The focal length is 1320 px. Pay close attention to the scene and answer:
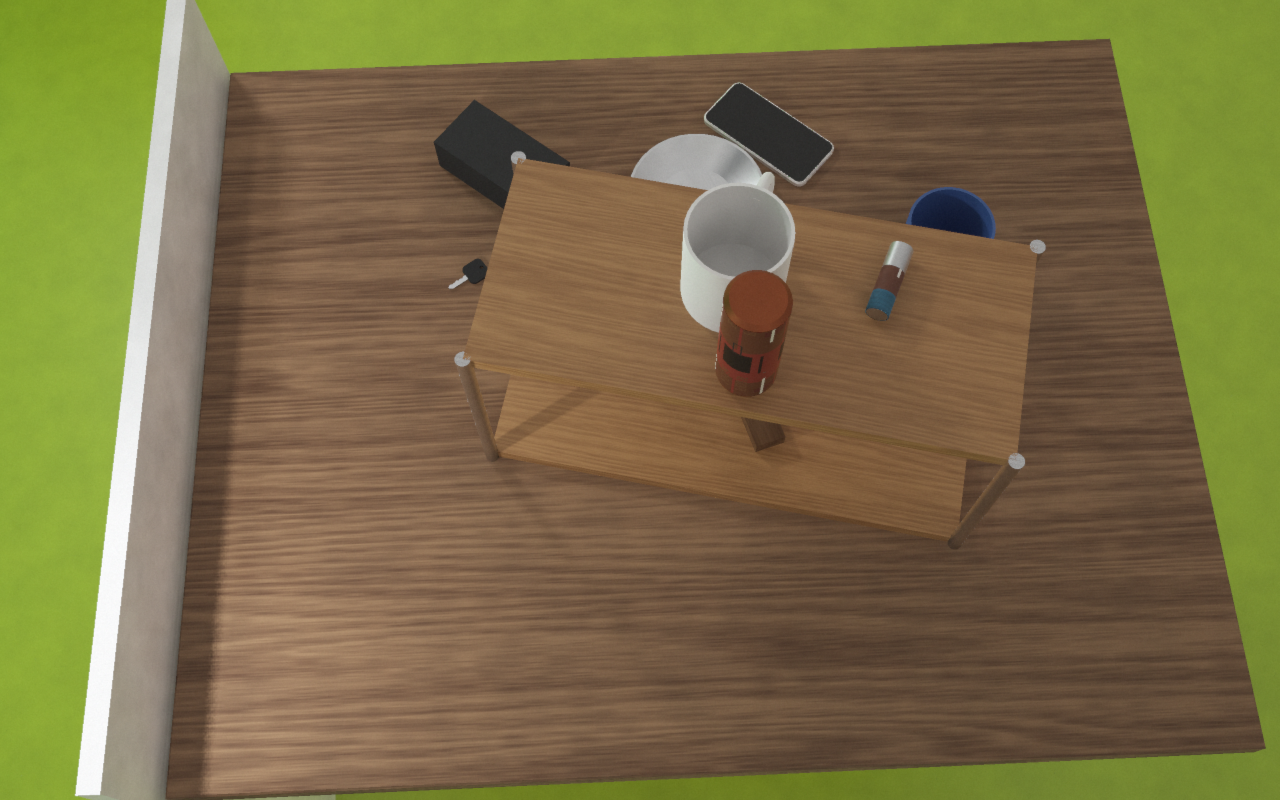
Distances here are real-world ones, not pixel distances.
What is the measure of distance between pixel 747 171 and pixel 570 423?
1.158 feet

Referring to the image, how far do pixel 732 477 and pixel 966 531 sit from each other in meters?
0.23

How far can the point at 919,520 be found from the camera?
1.31m

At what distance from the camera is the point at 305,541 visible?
1319 mm

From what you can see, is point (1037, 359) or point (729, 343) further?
point (1037, 359)

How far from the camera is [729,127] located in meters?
1.49

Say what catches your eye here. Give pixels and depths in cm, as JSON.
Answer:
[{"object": "mug", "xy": [732, 243], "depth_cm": 116.9}, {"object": "battery", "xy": [889, 281], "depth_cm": 113.5}]

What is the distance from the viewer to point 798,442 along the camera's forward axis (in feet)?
4.40

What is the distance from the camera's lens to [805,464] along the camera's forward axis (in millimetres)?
1332

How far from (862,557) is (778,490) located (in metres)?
0.11

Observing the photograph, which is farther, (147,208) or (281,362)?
(281,362)

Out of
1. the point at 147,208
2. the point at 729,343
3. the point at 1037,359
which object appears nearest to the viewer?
the point at 729,343

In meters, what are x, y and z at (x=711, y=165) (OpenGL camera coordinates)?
(0.080, 0.262, -1.476)

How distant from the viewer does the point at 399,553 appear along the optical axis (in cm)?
131.4

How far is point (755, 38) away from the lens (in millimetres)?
2456

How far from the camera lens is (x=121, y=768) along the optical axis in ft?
3.74

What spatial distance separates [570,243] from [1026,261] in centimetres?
40.2

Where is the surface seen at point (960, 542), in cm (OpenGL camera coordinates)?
(31.2, -13.9, -128.9)
